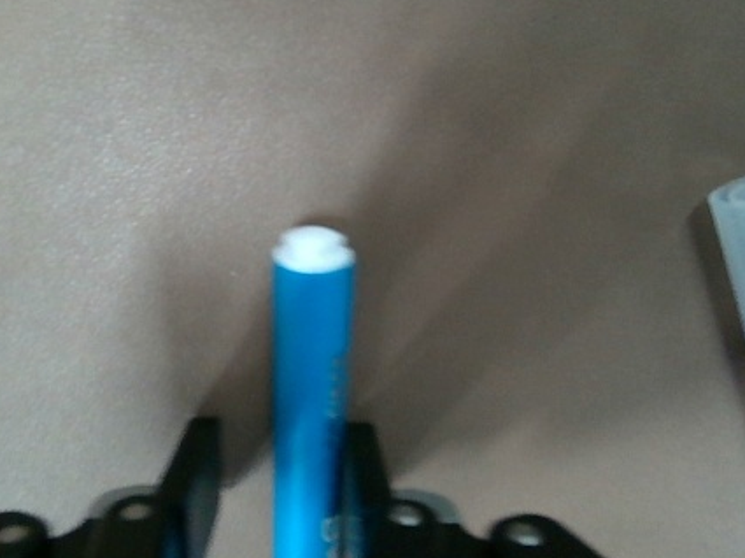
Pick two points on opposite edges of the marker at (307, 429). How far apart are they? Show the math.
Real size ~ 1.5 cm
Endpoints: (274, 429), (344, 429)
Size in pixels = 344 - 274 = 70 px
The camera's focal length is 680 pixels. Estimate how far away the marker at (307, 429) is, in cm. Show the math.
Depth = focal length * real size / size in pixels = 680 * 1.5 / 70 = 14.6 cm
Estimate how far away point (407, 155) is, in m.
0.138
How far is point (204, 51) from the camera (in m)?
0.134
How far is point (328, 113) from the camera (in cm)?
13.6
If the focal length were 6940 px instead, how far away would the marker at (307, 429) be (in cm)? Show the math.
Depth = focal length * real size / size in pixels = 6940 * 1.5 / 70 = 148.7 cm
